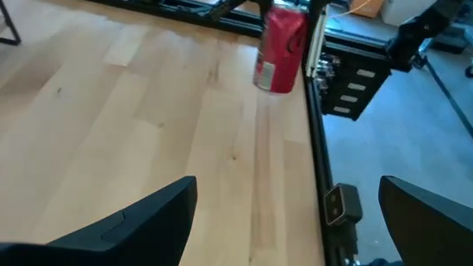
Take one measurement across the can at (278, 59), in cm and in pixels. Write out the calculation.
Actual size ≈ 13.8 cm
Edge pixels: (272, 91), (290, 6)
Size in pixels = √((290 − 272)² + (91 − 6)²) = 87 px
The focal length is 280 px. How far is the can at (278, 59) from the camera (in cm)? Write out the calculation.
Depth = focal length × actual size ÷ size in pixels = 280 × 13.8 ÷ 87 = 44.4 cm
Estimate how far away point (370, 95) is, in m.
0.741
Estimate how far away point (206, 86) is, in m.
0.500
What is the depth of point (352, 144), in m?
1.717
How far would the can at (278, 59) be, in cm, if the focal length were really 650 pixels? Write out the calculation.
Depth = focal length × actual size ÷ size in pixels = 650 × 13.8 ÷ 87 = 103.1 cm
